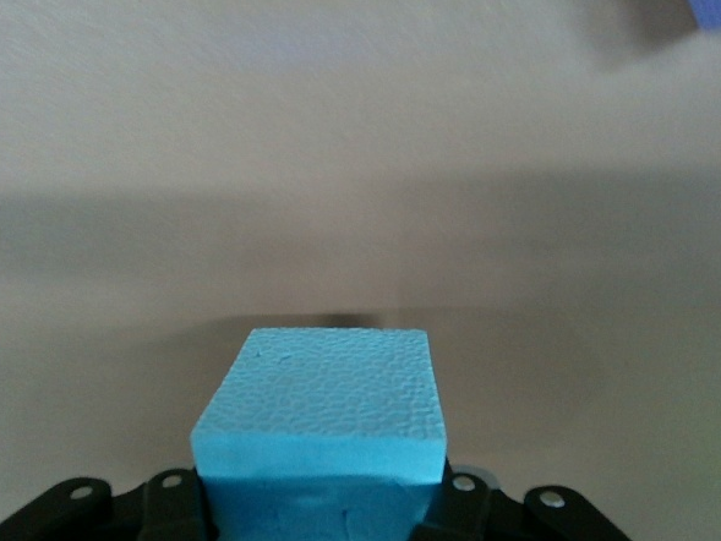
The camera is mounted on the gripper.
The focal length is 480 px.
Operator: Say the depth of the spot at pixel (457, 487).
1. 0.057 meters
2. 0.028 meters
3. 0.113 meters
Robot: 3
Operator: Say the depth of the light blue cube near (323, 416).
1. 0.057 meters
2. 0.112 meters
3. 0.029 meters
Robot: 2
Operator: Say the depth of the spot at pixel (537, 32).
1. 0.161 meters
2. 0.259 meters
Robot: 1
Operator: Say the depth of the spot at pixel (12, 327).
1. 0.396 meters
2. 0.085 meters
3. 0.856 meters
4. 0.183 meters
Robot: 4
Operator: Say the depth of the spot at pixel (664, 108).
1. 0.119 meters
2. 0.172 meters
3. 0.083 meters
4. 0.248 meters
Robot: 2
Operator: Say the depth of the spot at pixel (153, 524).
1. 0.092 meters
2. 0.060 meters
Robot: 1
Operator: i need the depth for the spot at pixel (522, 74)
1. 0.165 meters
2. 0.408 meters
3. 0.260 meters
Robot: 1
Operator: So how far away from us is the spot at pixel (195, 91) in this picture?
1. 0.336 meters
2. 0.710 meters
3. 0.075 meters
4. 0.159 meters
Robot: 4
